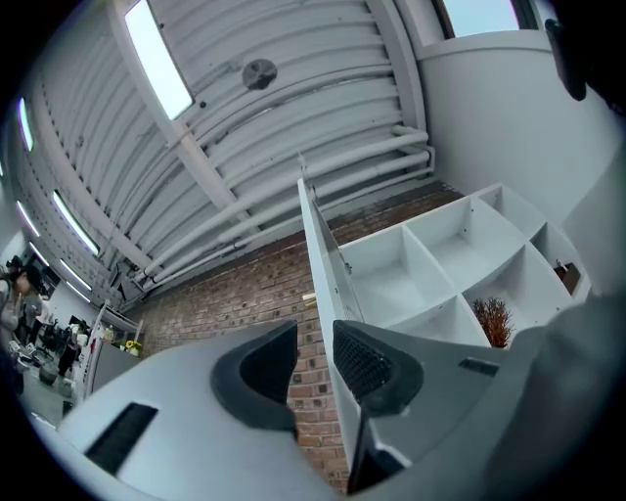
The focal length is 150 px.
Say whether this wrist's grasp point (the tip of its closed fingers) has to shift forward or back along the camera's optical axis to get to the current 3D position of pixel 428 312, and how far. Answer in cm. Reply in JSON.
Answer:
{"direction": "forward", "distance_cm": 22.0}

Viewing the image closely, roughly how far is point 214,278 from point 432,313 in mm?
1671

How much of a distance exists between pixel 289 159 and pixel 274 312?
122.5 cm

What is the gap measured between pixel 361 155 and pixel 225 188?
3.926ft

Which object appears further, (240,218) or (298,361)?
(240,218)

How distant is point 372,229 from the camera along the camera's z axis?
3.256 feet

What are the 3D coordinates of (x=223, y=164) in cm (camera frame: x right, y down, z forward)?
(-82.5, -75.5, 112.1)

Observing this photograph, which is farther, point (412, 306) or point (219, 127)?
point (219, 127)

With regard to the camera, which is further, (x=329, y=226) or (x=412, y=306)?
(x=329, y=226)

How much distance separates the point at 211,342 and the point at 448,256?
88.2 cm

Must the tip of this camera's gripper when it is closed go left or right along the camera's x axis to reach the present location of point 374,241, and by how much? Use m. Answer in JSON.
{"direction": "right", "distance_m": 0.229}

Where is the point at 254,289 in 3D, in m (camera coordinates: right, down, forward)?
(-0.433, 0.304, 1.015)

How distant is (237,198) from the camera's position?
4.461ft

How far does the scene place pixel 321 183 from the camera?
3.510 ft

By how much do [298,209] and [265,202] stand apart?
416 millimetres

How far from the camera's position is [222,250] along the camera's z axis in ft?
4.169

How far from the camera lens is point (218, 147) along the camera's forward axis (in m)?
1.005

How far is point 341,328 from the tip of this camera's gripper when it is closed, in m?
0.026

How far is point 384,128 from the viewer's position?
1.077 m

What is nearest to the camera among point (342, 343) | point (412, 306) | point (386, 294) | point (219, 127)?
point (342, 343)

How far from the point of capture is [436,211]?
1.650ft

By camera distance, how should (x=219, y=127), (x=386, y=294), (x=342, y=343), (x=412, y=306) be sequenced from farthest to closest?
(x=219, y=127) > (x=386, y=294) > (x=412, y=306) > (x=342, y=343)

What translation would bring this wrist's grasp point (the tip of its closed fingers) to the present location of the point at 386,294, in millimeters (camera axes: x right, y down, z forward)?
(312, 152, 488)

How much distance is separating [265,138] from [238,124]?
26.3 cm

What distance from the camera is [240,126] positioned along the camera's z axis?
93.7 cm

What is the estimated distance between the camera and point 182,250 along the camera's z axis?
4.351 ft

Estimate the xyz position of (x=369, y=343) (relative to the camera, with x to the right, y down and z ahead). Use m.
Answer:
(0.027, 0.048, 0.063)
